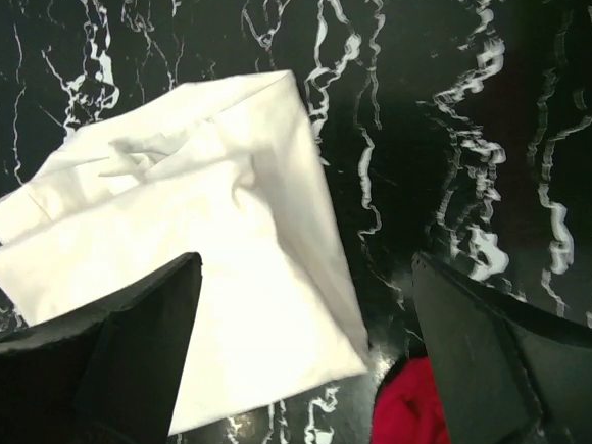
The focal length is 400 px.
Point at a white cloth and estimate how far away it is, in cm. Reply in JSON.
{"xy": [209, 169], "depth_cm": 28.8}
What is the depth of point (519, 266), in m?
0.300
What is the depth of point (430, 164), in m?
0.310
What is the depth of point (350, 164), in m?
0.320
